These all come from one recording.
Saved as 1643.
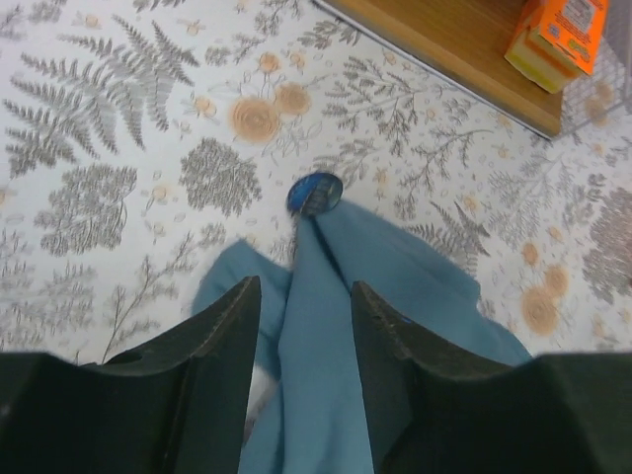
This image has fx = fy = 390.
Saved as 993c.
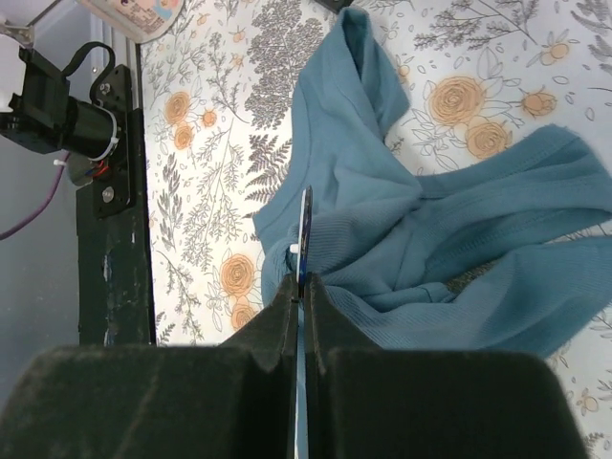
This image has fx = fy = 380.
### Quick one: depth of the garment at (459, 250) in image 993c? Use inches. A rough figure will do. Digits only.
10

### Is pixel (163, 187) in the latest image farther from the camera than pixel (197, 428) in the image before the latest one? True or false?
true

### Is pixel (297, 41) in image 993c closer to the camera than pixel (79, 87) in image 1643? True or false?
false

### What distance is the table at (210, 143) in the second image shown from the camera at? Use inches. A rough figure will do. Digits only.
16

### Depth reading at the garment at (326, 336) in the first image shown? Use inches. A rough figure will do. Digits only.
10

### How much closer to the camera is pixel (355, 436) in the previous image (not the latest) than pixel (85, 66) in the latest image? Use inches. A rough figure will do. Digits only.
12

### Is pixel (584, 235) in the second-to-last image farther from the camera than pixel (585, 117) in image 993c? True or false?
true

